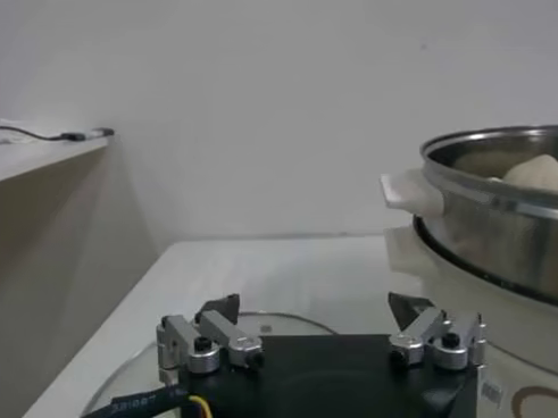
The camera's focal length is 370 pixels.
When the baozi at (542,172) and the spot at pixel (74,64) are compared by camera distance, the farther is the spot at pixel (74,64).
Ranking the spot at pixel (305,180) and the steamer at (542,240) by depth, the farther comes out as the spot at pixel (305,180).
Taking depth into account, the baozi at (542,172) and the steamer at (542,240) are 0.183 meters apart.
The scene depth at the spot at pixel (2,261) is 0.813 meters.
From the viewpoint of this photo, the spot at pixel (546,147) is 0.406 meters away.
